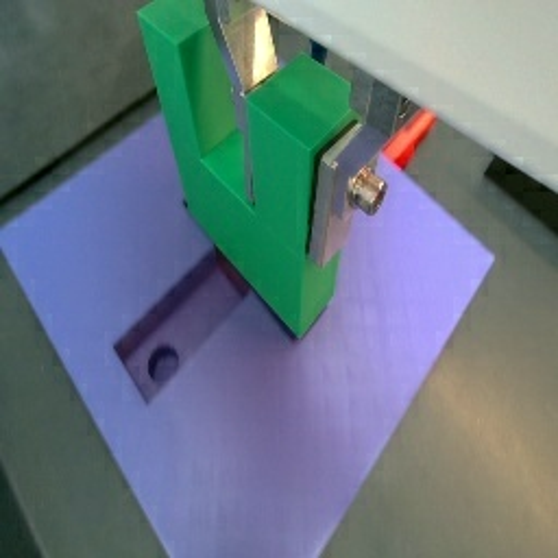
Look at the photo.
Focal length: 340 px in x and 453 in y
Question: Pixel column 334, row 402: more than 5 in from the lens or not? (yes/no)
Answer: yes

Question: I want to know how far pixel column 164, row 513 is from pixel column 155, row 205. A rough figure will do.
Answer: 14 cm

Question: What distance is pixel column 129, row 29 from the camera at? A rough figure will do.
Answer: 32 cm

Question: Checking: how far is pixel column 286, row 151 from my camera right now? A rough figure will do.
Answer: 11 cm

